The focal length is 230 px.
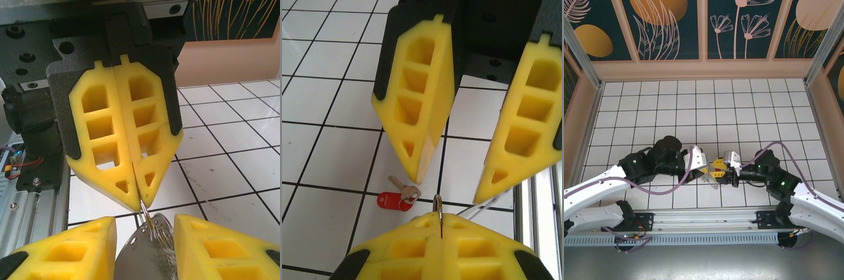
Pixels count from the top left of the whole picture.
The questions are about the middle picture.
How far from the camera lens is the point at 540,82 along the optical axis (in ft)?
0.28

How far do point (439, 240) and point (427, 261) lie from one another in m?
0.01

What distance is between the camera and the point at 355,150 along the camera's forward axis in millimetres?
353

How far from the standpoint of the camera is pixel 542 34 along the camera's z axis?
0.256ft

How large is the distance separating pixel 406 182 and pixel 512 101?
0.26 meters

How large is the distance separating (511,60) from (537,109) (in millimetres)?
47

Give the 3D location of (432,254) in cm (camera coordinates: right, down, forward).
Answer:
(0.3, 3.1, 6.2)

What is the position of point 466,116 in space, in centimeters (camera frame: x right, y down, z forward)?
(7.0, -3.7, 36.3)

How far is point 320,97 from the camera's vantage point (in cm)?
41.3

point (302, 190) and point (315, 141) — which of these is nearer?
point (302, 190)

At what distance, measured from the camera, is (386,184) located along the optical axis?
12.69 inches

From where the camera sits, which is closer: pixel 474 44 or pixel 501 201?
pixel 474 44

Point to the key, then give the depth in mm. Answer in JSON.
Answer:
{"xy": [407, 192], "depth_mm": 310}

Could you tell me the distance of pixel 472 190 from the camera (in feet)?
1.00

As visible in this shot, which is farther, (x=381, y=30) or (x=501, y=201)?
(x=381, y=30)

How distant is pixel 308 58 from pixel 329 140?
0.679 ft

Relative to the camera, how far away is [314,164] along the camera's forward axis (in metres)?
0.35

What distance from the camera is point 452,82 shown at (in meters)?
0.12
